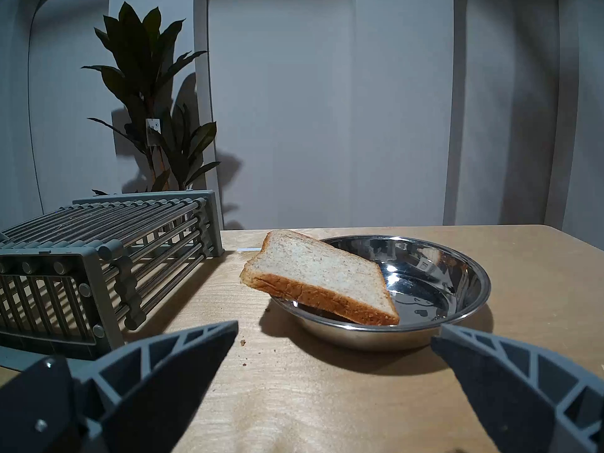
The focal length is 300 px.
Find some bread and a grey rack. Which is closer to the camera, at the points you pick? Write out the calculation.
Bread: at (324, 270), depth ≈ 29.2 cm
Grey rack: at (77, 270), depth ≈ 18.1 cm
Compare the depths: 18.1 < 29.2
Closer: grey rack
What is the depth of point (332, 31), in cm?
154.1
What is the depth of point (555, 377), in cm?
6.9
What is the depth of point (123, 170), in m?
1.527
